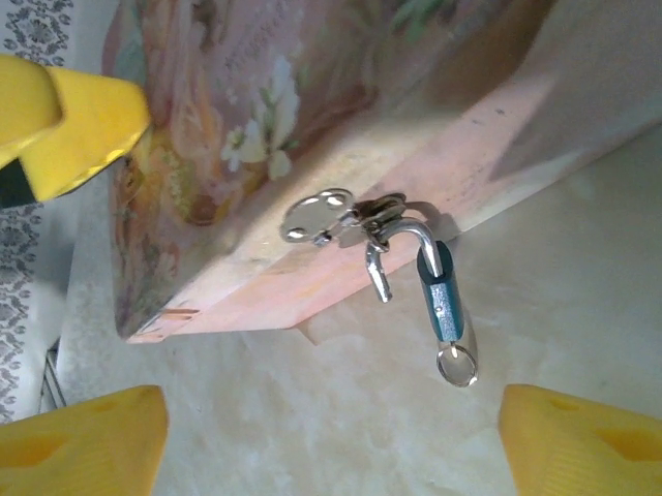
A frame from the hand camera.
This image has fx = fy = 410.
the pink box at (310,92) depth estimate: 9.3 cm.
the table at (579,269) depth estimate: 12.5 cm.
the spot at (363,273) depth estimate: 15.7 cm.
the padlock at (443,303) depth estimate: 12.5 cm.
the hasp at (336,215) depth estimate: 10.1 cm.
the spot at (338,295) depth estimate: 17.9 cm.
